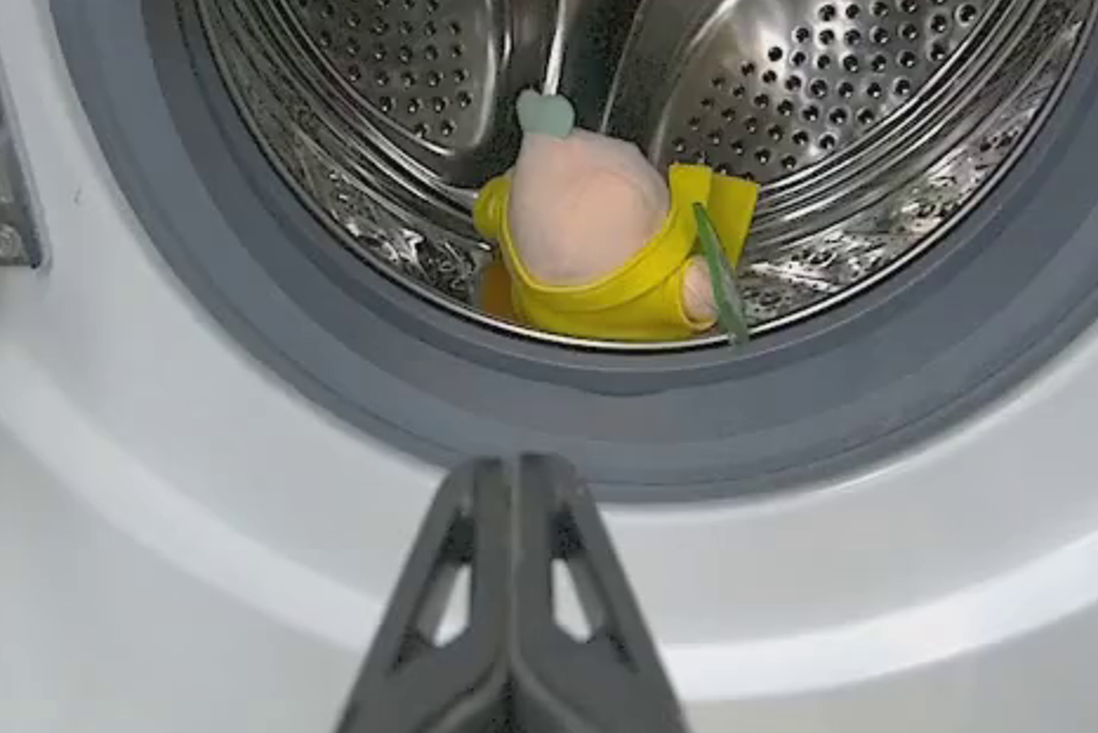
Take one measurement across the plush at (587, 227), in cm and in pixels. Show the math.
Actual size ≈ 10.7 cm
Endpoints: (481, 189), (718, 274)
Size in pixels = √((718 - 481)² + (274 - 189)²) = 252 px
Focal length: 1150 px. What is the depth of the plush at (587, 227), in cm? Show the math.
Depth = focal length × actual size / size in pixels = 1150 × 10.7 / 252 = 48.8 cm
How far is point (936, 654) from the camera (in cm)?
41.5
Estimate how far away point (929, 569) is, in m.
0.41
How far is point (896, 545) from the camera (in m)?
0.41
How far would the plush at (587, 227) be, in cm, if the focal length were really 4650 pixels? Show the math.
Depth = focal length × actual size / size in pixels = 4650 × 10.7 / 252 = 197.4 cm
